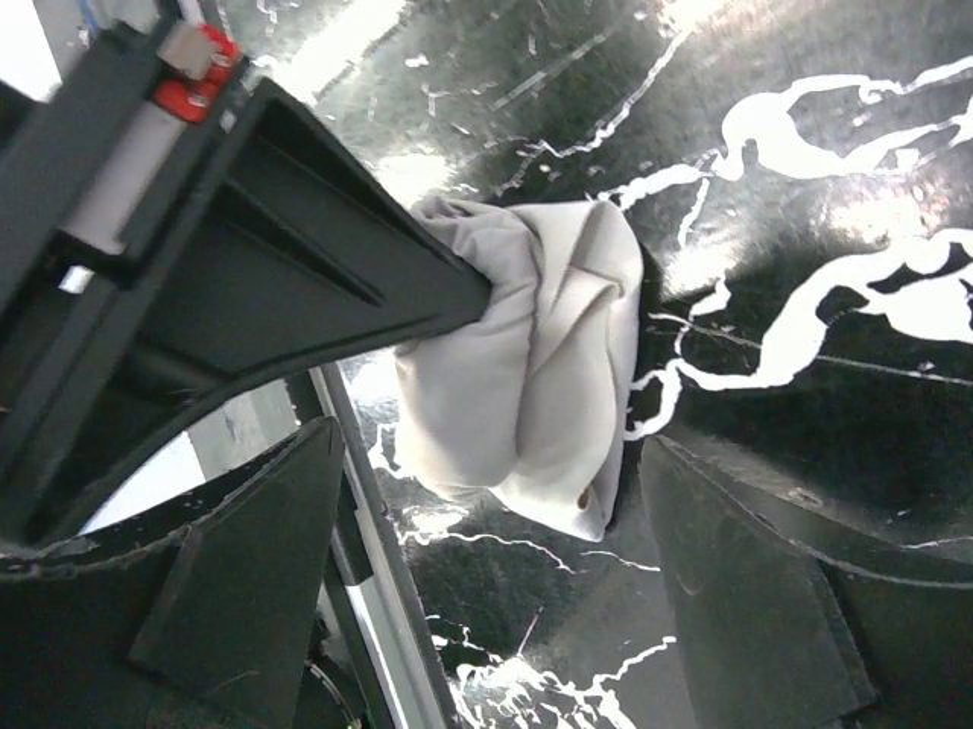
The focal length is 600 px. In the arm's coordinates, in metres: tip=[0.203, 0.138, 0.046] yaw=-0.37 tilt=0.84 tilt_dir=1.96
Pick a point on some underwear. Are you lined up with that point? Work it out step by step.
Underwear: pixel (532, 357)
Where the gripper would land if it went straight down: (557, 408)
Offset right in the image ≈ -0.010 m
Offset up in the image ≈ 0.013 m
Image right, in the arm's axes = (cos(yaw), sin(yaw)) = (cos(-0.37), sin(-0.37)) = (0.932, -0.362)
Image up, in the arm's axes = (-sin(yaw), cos(yaw)) = (0.362, 0.932)
Move = offset right * image right + offset up * image up = -0.010 * (0.932, -0.362) + 0.013 * (0.362, 0.932) = (-0.005, 0.016) m
New position = tip + move = (0.203, 0.138) + (-0.005, 0.016) = (0.198, 0.154) m
Length of the move = sqrt((-0.005)^2 + 0.016^2) = 0.017 m
Lined up (within 0.02 m)? 0.017 < 0.02, so yes
